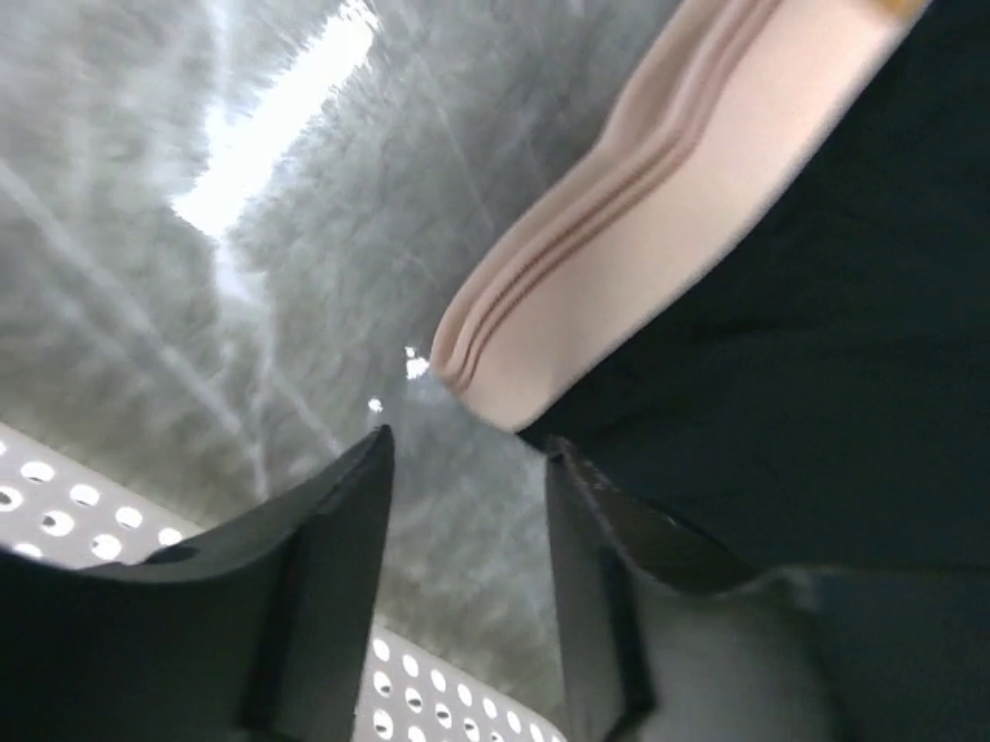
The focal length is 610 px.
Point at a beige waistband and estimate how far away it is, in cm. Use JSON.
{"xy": [744, 84], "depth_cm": 12.1}
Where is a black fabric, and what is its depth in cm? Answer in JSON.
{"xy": [798, 410], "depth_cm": 16.7}
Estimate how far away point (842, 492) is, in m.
0.182
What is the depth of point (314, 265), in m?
0.147
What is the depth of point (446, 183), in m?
0.140
